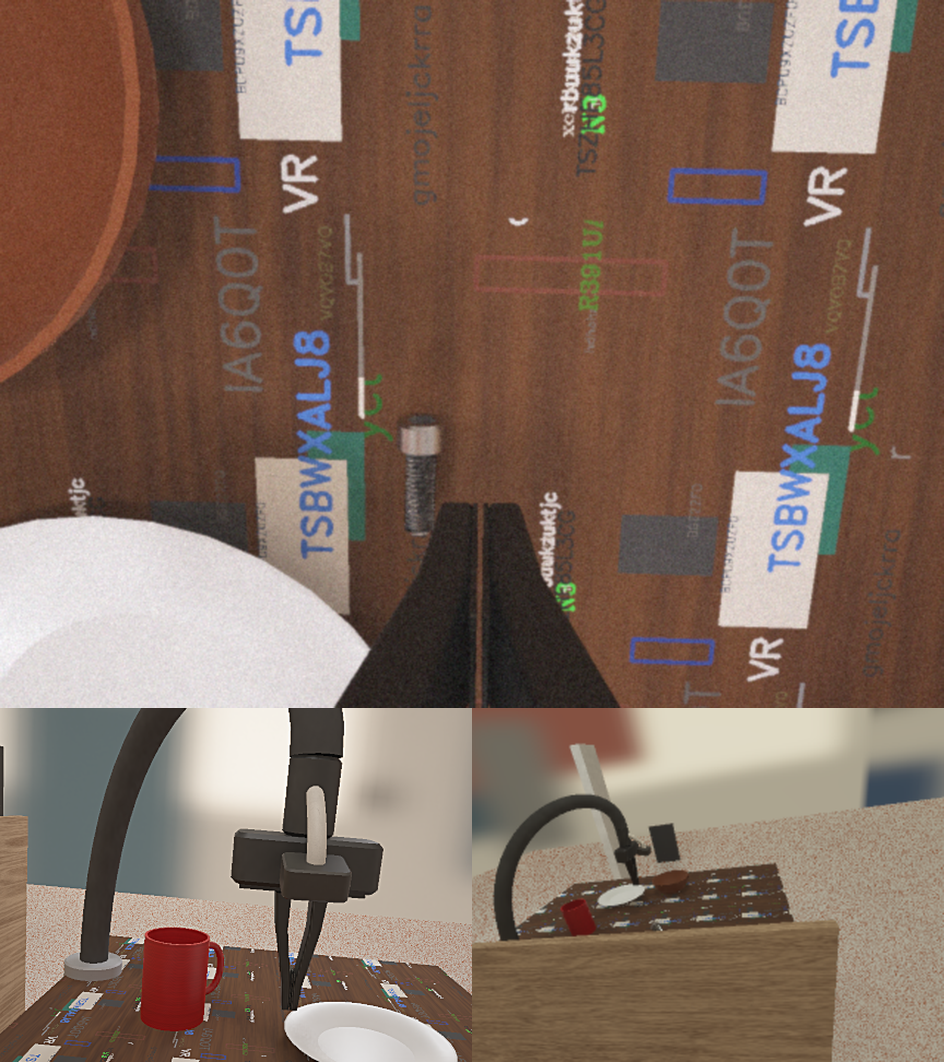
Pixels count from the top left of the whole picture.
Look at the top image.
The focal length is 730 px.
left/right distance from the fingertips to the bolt Left 1.9 cm.
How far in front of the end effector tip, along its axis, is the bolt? 9.6 cm.
